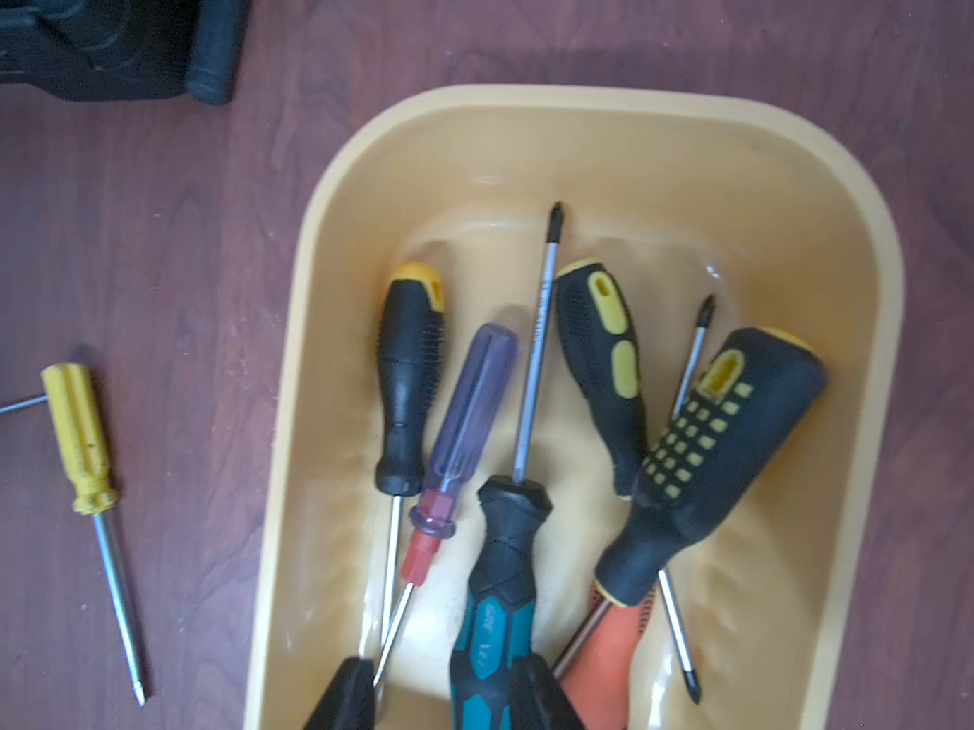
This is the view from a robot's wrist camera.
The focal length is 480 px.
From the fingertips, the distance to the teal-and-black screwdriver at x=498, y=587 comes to 0.083 m.
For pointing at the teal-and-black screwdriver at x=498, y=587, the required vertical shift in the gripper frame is down.
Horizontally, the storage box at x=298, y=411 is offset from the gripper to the left.
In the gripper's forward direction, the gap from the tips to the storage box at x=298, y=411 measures 0.072 m.
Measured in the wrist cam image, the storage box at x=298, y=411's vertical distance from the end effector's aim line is 0.022 m up.
